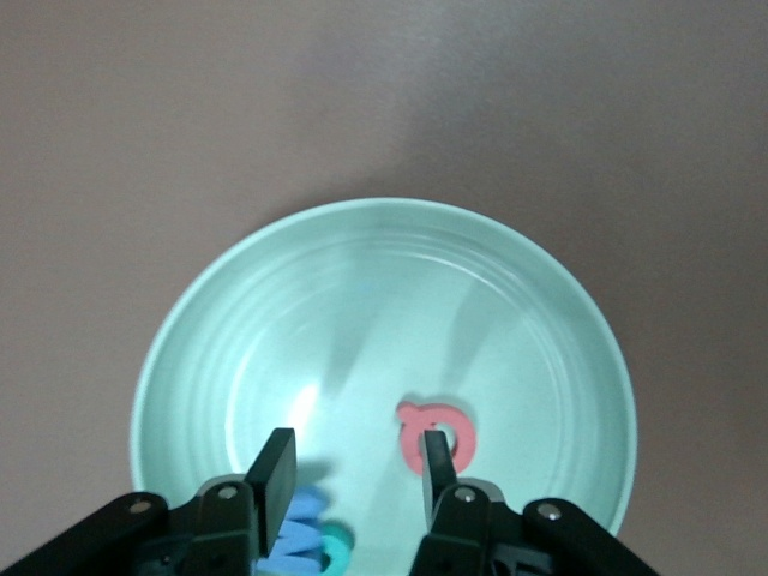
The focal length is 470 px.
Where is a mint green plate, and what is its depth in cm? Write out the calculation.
Pixel: (358, 306)
Edge pixels: (138, 387), (630, 387)
Size in pixels = 630 - 138 = 492 px
True size ≈ 19.2 cm
Depth = focal length × true size / size in pixels = 470 × 19.2 / 492 = 18.3 cm
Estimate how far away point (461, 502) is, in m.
0.114
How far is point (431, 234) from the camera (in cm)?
18.5
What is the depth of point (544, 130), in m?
0.198
